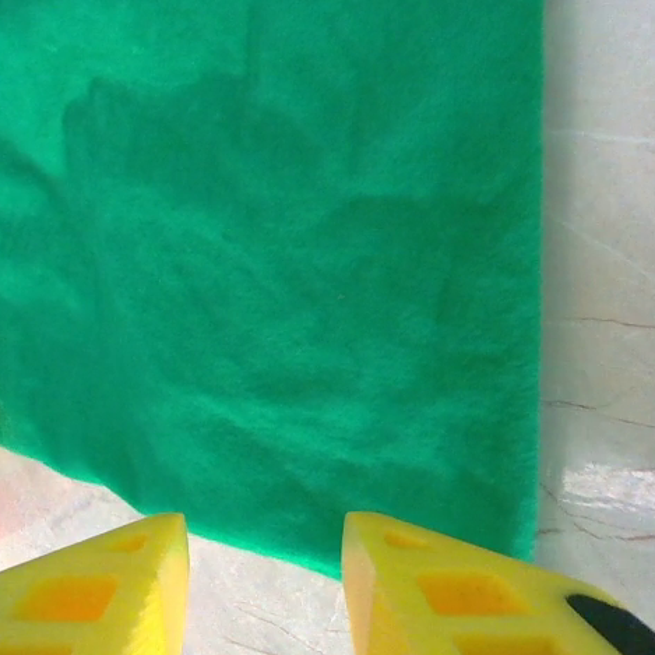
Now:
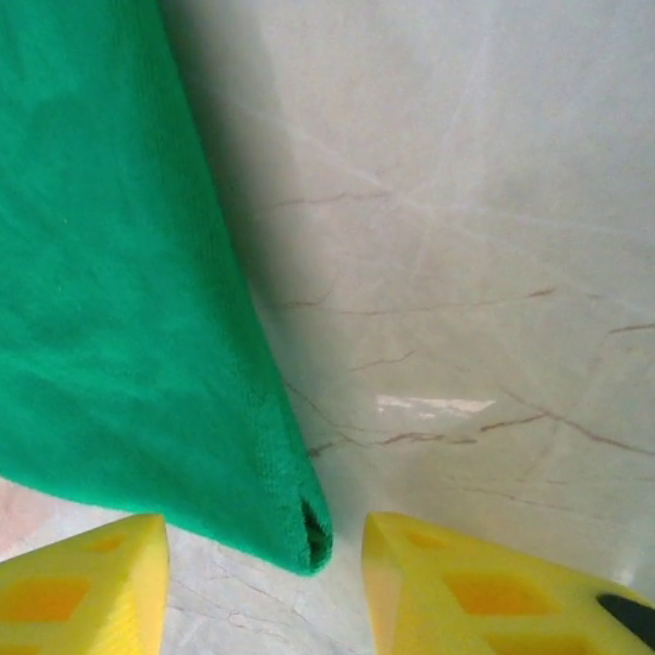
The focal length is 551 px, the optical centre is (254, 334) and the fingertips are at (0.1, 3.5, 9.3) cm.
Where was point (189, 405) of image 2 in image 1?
[414, 479]
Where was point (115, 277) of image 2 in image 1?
[383, 356]
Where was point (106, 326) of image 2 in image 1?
[343, 393]
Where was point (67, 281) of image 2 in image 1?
[311, 346]
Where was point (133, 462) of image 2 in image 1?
[321, 519]
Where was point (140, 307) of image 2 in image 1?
[402, 388]
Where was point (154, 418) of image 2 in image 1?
[362, 482]
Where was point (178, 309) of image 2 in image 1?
[459, 400]
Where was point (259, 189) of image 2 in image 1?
[563, 302]
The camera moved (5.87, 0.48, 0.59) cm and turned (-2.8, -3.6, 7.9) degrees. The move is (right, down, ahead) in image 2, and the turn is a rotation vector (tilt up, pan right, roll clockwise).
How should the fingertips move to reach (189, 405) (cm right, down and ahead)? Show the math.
Match in image 1: (414, 479)
Lens distortion: small
Corrected for the turn = (414, 479) rotated by (2.8, 3.6, -7.9) degrees = (467, 428)
Shift in x = 467 - 189 = 278 px
Pixels from centre = 467 - 254 = 213 px
Depth = (focal length * move right - pixels from centre * move ahead) / shift = (551 * 5.87 - 213 * 0.59) / 278 = (3234.37 - 125.67) / 278 = 3108.7 / 278 = 11.2 cm
Right of the camera = (x - centre x) * depth / focal length = (189 - 254) * 11.2 / 551 = -1.3 cm
Down from the camera = (y - centre y) * depth / focal length = (405 - 334) * 11.2 / 551 = 1.4 cm
Offset = (right, down, depth) - fingertips = (-1.3, 1.4, 11.2) - (0.1, 3.5, 9.3) = (-1.4, -2.1, 1.9) cm
Between the fingers? no
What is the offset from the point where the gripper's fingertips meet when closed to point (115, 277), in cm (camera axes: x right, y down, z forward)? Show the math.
Match in image 1: (383, 356)
Lens distortion: small
Corrected for the turn = (383, 356) rotated by (2.8, 3.6, -7.9) degrees = (420, 309)
Shift in x = 420 - 115 = 305 px
Pixels from centre = 420 - 254 = 166 px
Depth = (focal length * move right - pixels from centre * move ahead) / shift = (551 * 5.87 - 166 * 0.59) / 305 = (3234.37 - 97.94) / 305 = 3136.43 / 305 = 10.3 cm
Right of the camera = (x - centre x) * depth / focal length = (115 - 254) * 10.3 / 551 = -2.6 cm
Down from the camera = (y - centre y) * depth / focal length = (277 - 334) * 10.3 / 551 = -1.1 cm
Offset = (right, down, depth) - fingertips = (-2.6, -1.1, 10.3) - (0.1, 3.5, 9.3) = (-2.7, -4.6, 1.0) cm
Between the fingers? no
